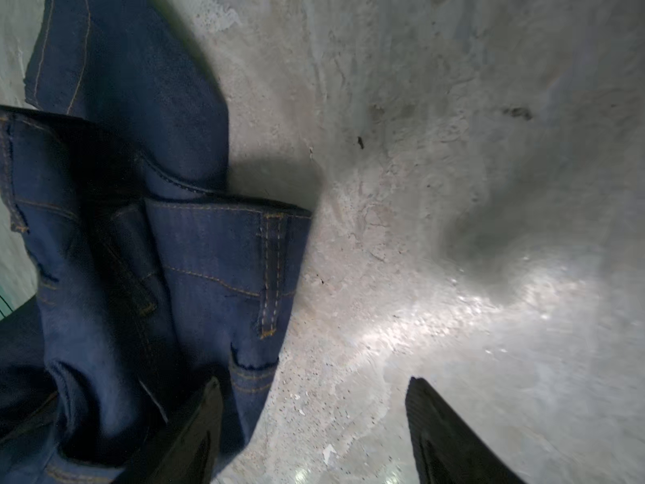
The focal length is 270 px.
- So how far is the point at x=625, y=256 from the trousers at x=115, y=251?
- about 23.5 cm
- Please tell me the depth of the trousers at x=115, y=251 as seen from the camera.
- about 15.6 cm
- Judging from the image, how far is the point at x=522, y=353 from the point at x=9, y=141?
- about 26.3 cm
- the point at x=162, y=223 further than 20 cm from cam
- no
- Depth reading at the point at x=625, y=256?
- about 9.9 cm
